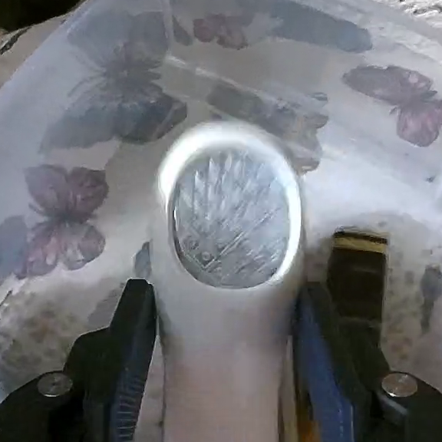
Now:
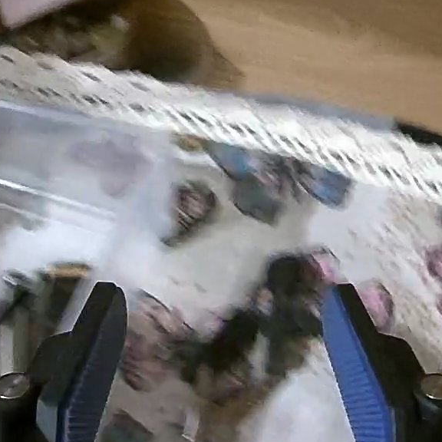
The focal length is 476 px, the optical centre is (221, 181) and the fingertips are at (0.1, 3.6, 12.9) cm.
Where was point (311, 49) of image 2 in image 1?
out of view
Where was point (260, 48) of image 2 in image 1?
out of view
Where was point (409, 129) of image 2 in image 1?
out of view
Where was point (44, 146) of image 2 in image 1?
[312, 61]
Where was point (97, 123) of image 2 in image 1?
[384, 45]
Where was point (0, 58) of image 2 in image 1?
out of view
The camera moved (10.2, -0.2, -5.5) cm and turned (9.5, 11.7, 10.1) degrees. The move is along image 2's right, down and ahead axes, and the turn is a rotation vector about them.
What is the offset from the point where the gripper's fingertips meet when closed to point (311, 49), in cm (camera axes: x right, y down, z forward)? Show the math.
In image 1: out of view, so can't triangulate
Depth: about 33.5 cm
Right of the camera: about 6.6 cm
Down from the camera: about -9.7 cm
Offset = (right, down, depth) - fingertips = (6.6, -9.7, 33.5) - (0.1, 3.6, 12.9) = (6.5, -13.3, 20.6) cm
Would the fingertips close on that exact spot? no
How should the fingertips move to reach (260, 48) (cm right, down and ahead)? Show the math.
In image 1: out of view, so can't triangulate
Depth: about 35.0 cm
Right of the camera: about 3.0 cm
Down from the camera: about -10.1 cm
Offset = (right, down, depth) - fingertips = (3.0, -10.1, 35.0) - (0.1, 3.6, 12.9) = (2.9, -13.7, 22.1) cm
Would the fingertips close on that exact spot? no
